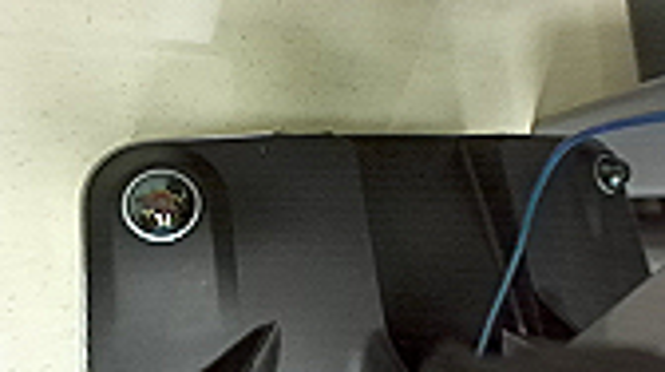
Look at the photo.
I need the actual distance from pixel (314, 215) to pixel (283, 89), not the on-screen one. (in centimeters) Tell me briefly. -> About 37 cm, straight-line.
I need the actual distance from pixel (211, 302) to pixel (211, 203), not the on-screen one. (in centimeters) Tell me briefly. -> About 7 cm, straight-line.
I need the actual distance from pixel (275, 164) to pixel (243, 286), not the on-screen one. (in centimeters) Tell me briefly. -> About 10 cm, straight-line.
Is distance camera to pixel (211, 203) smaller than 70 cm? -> Yes.
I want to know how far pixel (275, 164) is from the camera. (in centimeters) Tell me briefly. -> About 31 cm.
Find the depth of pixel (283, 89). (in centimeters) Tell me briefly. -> The depth is 62 cm.
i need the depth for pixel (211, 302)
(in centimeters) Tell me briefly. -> 27 cm.
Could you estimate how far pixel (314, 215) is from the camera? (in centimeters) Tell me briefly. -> 31 cm.
